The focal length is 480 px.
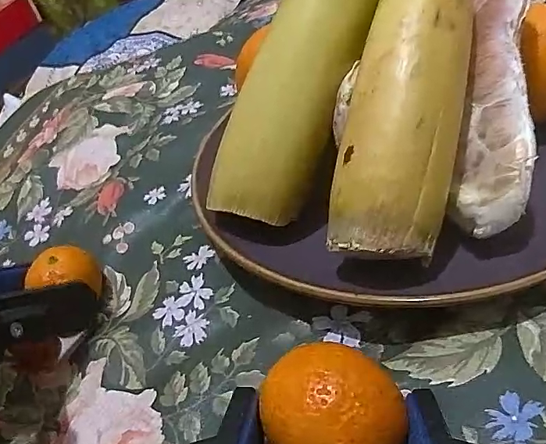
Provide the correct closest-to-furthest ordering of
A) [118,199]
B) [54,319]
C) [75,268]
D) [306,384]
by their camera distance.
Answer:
1. [306,384]
2. [54,319]
3. [75,268]
4. [118,199]

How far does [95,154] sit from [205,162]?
0.09 m

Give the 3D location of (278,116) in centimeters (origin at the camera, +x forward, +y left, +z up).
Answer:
(16.4, -0.1, 3.6)

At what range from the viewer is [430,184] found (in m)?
0.13

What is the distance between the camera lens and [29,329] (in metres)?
0.15

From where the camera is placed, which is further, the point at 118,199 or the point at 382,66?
the point at 118,199

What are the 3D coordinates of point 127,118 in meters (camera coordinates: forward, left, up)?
(0.289, 0.091, 0.066)

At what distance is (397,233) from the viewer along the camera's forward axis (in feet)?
0.42

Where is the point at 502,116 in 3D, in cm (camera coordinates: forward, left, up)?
(14.3, -7.3, 3.6)

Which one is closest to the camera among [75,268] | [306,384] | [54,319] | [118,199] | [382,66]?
[306,384]

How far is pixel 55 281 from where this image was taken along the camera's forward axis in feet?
0.59

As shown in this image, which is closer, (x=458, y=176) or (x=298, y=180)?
(x=458, y=176)

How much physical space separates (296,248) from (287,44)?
0.07 m

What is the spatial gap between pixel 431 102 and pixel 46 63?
3.315 feet

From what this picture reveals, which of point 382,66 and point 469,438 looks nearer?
point 469,438

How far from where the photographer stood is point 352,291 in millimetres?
138

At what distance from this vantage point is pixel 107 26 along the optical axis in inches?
37.94

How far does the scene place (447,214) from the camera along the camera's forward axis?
0.492 ft

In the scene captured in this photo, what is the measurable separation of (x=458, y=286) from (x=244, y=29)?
322 millimetres

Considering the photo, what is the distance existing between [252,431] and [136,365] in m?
0.08

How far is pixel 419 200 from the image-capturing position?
0.13 meters

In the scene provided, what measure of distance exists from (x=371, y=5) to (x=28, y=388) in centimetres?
19.6

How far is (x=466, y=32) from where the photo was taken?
0.14m
